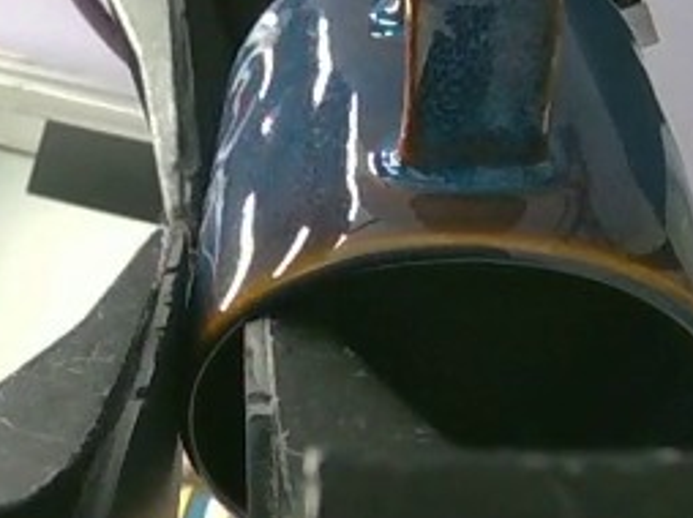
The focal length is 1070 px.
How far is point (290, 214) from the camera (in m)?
0.12
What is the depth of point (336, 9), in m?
0.14
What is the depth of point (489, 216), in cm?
10.7
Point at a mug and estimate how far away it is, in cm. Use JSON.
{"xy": [446, 178], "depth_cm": 11.0}
